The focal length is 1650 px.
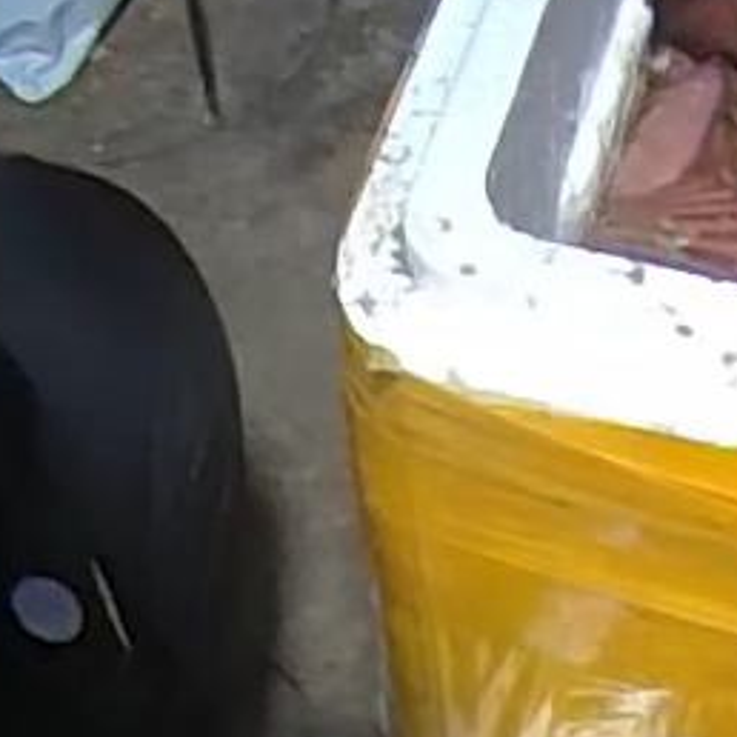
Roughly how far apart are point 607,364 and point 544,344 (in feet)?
0.048

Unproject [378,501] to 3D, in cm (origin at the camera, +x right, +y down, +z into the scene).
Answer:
(0.3, 3.5, 44.2)

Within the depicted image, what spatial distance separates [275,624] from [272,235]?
308mm

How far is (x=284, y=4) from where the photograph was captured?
1.301 m

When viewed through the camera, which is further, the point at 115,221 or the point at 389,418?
the point at 115,221

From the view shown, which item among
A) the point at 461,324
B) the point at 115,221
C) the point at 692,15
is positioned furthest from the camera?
the point at 692,15

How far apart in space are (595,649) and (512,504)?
0.231ft

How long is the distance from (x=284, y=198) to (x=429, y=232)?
0.805 m

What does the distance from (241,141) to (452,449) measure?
0.849 metres

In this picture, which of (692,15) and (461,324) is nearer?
(461,324)

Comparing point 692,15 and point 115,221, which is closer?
point 115,221

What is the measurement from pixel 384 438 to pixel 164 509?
0.105m

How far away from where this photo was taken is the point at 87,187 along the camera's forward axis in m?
0.511

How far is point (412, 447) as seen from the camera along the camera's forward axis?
0.410 m

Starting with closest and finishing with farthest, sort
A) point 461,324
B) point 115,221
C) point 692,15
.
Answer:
point 461,324 < point 115,221 < point 692,15

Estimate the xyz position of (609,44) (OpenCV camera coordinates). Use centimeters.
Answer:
(8.2, -11.0, 55.3)

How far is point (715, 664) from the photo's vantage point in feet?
1.461

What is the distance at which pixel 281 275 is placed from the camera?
1153mm

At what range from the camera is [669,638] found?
1.452 ft

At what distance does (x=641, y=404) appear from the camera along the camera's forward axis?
1.219 ft

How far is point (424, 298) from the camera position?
385mm

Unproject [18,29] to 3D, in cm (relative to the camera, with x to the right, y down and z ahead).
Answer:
(-26.4, -25.5, 122.7)

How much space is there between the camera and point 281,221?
1.174 meters
